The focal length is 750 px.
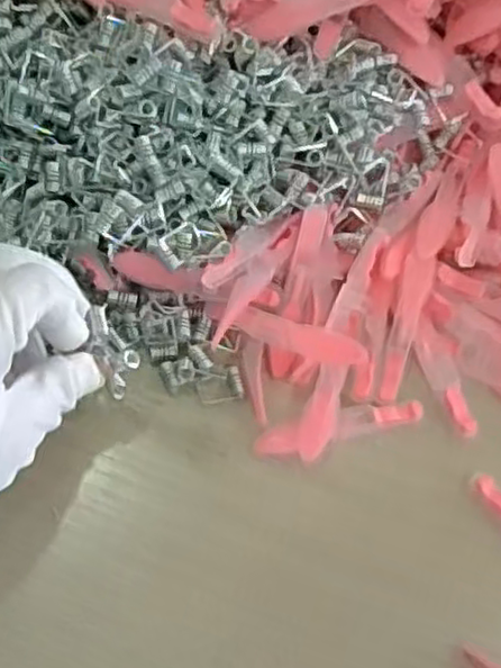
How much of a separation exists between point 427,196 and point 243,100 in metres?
0.097

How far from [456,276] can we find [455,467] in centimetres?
8.8

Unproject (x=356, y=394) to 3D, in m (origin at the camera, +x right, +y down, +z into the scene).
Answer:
(0.047, 0.028, 0.349)

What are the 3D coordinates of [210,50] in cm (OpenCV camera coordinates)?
(-2.0, -13.0, 36.5)

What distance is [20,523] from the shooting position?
1.014 ft

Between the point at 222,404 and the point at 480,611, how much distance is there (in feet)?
0.457

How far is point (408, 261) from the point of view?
363 millimetres

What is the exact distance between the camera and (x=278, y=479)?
1.100ft

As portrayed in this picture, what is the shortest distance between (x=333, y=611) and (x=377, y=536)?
38 millimetres

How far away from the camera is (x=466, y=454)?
34.5cm

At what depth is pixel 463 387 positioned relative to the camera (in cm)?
35.5

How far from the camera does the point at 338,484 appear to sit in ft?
1.101

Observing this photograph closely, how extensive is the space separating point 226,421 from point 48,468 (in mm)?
84

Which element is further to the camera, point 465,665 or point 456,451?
point 456,451

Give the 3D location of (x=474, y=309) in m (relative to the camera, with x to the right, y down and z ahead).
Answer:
(0.101, -0.009, 0.363)

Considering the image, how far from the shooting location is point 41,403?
0.281m

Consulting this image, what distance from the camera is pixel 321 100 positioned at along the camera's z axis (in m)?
0.374

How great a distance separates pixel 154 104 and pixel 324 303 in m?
0.121

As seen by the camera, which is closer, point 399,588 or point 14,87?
point 399,588

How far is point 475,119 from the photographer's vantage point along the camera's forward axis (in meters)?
0.388
